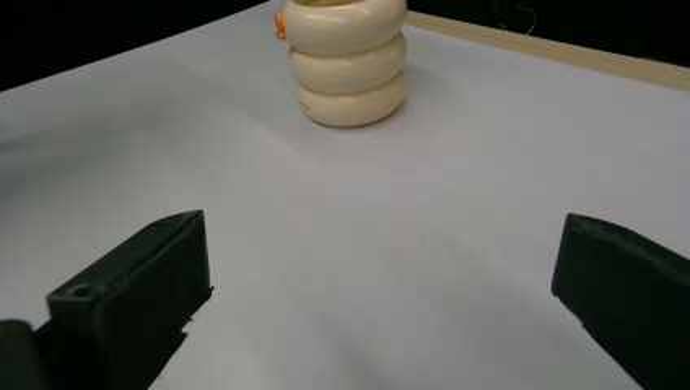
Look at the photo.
Of the two, the spot at pixel column 279, row 324 and the spot at pixel column 474, row 78, the one nearest the camera is the spot at pixel column 279, row 324.
The spot at pixel column 469, row 176 is at a depth of 25.1 cm.
The 3D distance between the spot at pixel column 144, row 93 and the spot at pixel column 295, row 134 comes to 23.0 cm.
The distance from the camera to the spot at pixel column 213, row 140 is 32.7 cm.
Compared with the spot at pixel column 655, row 275, the spot at pixel column 144, row 93 is farther from the lens by 35.7 cm.
Judging by eye, the spot at pixel column 295, row 134 is 31.9 cm from the camera.
